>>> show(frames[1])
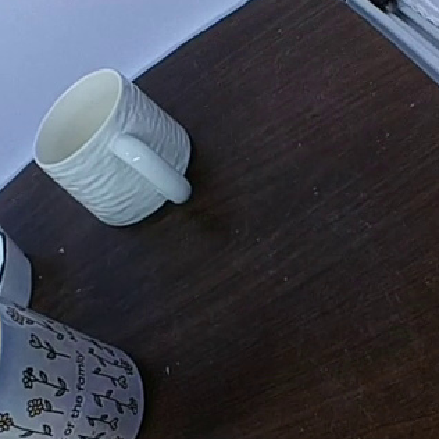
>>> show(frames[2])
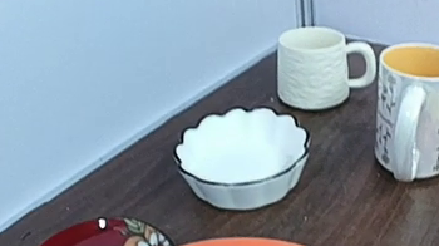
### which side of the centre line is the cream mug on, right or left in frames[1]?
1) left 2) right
1

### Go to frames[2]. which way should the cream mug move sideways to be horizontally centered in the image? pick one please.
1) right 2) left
2

